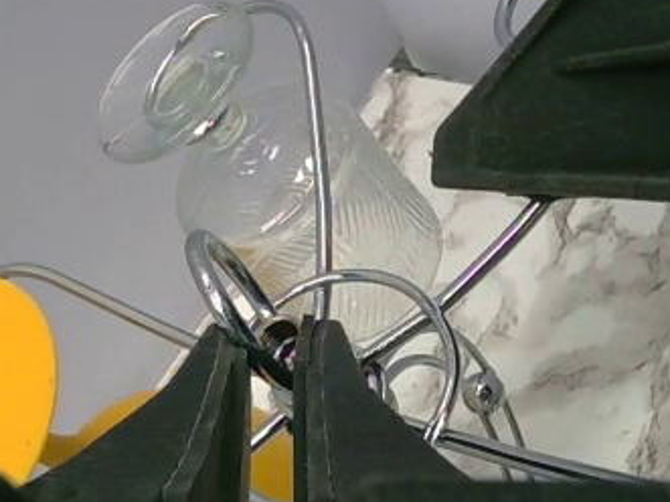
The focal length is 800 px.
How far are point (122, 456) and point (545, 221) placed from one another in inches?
20.16

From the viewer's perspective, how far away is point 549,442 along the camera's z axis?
47.4cm

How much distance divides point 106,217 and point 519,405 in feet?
1.04

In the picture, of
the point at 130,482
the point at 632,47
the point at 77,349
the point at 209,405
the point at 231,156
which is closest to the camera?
the point at 130,482

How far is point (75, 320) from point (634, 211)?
404mm

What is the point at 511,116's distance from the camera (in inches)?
6.19

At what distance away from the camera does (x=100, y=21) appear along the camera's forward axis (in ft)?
1.75

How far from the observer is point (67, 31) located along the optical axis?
52.0 cm

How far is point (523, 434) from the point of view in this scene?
485mm

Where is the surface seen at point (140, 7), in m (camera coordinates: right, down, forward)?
(-0.137, -0.172, 0.552)

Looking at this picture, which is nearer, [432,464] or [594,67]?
[432,464]

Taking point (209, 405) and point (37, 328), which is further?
point (37, 328)

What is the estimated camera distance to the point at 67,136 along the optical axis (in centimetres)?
54.1

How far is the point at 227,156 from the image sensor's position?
22.9 centimetres

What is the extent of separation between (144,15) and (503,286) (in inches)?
12.41

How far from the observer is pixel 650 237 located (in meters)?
0.52

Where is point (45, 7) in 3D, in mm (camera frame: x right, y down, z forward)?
(-187, -158, 504)

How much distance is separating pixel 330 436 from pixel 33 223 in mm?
498

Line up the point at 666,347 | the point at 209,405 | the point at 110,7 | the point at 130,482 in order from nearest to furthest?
the point at 130,482
the point at 209,405
the point at 666,347
the point at 110,7

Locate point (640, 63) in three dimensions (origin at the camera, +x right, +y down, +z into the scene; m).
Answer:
(0.052, -0.032, 0.136)

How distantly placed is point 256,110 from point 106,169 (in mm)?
373

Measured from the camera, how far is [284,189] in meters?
0.23

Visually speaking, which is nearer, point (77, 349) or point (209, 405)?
point (209, 405)
